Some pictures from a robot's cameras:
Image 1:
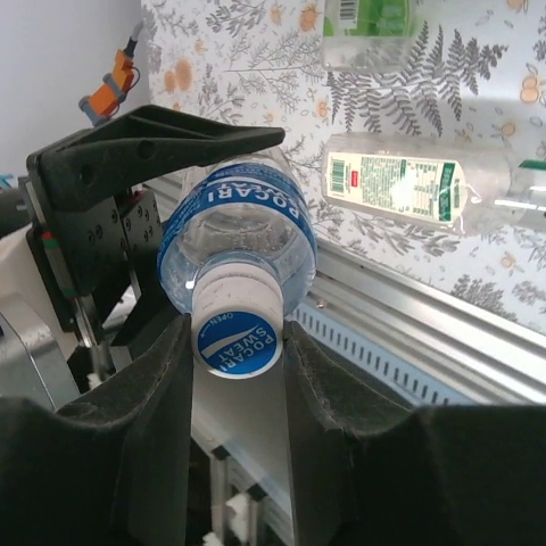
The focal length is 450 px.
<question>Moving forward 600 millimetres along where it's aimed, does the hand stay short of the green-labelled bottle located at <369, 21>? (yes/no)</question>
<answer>no</answer>
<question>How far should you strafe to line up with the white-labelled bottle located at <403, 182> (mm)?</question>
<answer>It's 112 millimetres to the right.</answer>
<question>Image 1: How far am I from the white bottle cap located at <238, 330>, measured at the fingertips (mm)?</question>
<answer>The gap is 17 millimetres.</answer>
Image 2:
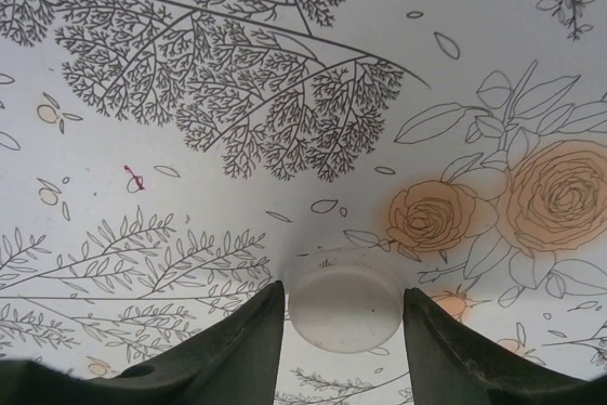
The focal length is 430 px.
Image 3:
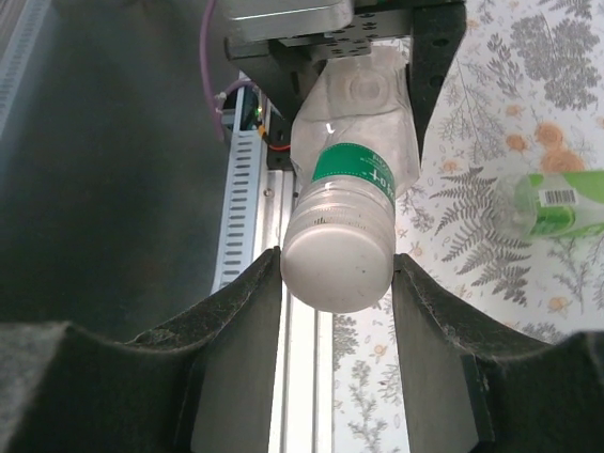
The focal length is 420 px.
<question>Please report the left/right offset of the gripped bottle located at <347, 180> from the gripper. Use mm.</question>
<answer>From here, 3 millimetres to the right.</answer>
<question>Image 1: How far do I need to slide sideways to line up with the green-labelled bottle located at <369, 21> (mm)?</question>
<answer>My estimate is 85 millimetres to the right.</answer>
